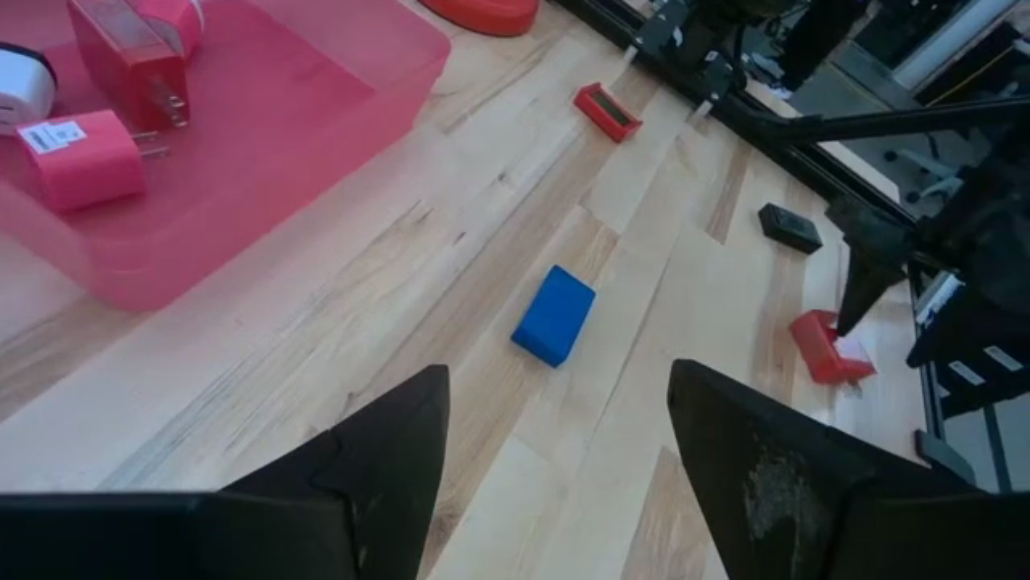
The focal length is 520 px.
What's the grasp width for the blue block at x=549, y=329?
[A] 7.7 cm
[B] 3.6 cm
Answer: [B]
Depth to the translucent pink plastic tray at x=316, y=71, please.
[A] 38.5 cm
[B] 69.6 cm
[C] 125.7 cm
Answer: [A]
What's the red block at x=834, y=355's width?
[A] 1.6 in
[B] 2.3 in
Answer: [A]
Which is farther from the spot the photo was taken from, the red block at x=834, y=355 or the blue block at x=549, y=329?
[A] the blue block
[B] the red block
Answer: [B]
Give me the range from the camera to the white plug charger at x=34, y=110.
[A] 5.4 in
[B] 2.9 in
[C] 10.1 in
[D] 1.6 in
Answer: [C]
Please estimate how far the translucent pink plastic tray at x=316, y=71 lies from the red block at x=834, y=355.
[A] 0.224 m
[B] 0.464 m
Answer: [B]
